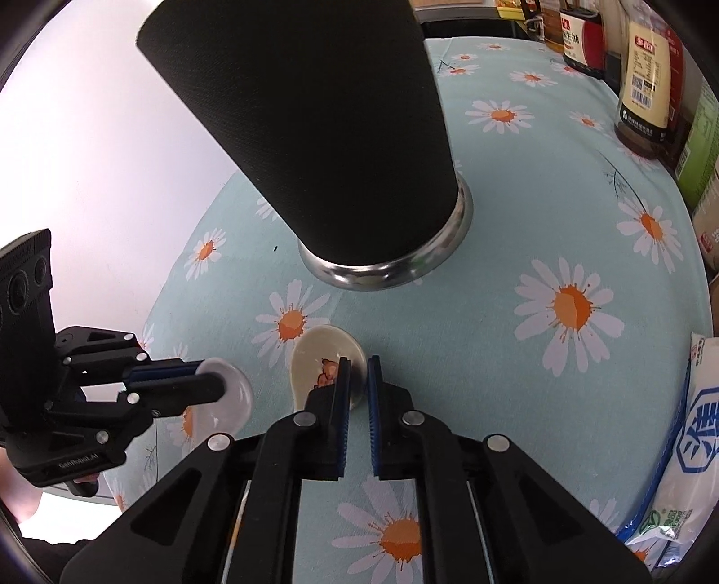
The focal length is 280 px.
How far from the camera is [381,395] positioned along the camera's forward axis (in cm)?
9.1

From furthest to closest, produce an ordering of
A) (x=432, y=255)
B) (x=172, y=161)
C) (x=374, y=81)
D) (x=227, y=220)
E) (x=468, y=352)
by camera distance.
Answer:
1. (x=172, y=161)
2. (x=227, y=220)
3. (x=432, y=255)
4. (x=468, y=352)
5. (x=374, y=81)

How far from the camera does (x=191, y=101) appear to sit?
68 mm

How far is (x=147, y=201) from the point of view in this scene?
38.17 inches

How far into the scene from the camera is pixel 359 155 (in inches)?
3.50

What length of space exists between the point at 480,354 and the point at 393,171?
87mm

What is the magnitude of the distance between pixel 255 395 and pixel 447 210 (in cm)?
15.0

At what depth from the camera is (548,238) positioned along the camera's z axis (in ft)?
0.40

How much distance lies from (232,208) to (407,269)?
21.0 centimetres

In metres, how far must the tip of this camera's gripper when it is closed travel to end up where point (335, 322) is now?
0.03

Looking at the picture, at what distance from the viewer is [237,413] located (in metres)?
0.12

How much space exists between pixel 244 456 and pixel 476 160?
21.1 cm

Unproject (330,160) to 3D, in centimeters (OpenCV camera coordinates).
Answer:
(-0.9, -4.8, 8.8)

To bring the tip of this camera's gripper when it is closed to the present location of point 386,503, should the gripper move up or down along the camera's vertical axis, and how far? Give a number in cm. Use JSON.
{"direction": "down", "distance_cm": 5.6}

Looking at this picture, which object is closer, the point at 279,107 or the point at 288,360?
the point at 279,107

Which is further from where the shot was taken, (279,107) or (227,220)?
(227,220)

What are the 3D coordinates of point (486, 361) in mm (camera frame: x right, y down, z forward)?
(58, 29, 111)

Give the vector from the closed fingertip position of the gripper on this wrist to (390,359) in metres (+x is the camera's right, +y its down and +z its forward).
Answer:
(0.015, -0.007, 0.000)

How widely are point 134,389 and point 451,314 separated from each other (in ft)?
0.54

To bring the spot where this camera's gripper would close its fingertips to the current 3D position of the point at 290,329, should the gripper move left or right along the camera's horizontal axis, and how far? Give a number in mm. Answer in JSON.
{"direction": "left", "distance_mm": 40}

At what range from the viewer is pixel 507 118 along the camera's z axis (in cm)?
17.6

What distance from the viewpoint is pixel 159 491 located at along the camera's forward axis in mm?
40

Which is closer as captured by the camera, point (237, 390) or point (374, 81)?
point (374, 81)

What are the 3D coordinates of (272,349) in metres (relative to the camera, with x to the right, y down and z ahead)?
(-0.051, 0.031, 0.158)

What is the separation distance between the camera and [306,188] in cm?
10.1

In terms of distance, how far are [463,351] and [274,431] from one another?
88 millimetres

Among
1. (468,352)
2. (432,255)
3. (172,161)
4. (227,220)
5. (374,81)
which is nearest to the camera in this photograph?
(374,81)
